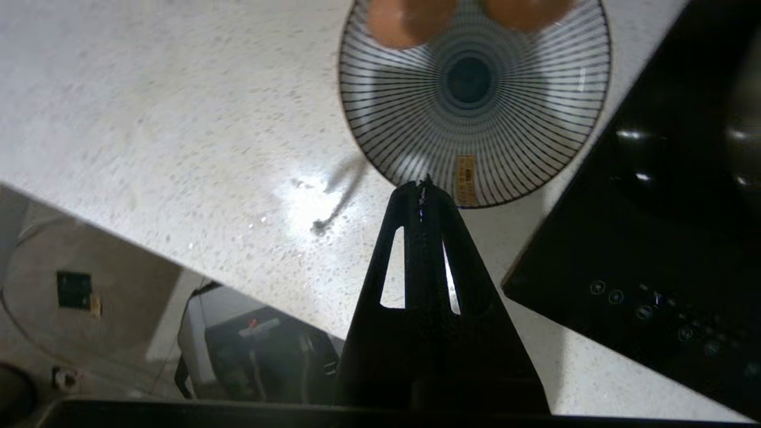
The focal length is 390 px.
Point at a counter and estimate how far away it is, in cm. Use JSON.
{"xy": [149, 89], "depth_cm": 27.9}
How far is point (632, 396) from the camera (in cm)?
33.5
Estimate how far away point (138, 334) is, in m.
1.194
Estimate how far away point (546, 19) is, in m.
0.234
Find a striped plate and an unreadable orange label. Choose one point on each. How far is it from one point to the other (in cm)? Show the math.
Striped plate: pixel (416, 125), depth ≈ 27.8 cm
Unreadable orange label: pixel (465, 173), depth ≈ 27.8 cm
Gap across the image ≈ 5.0 cm
Depth gap = 27.8 − 27.8 = 0.0 cm
Total distance = √(gap across the image² + depth gap²) = √(5.0² + 0.0²) = 5.0 cm
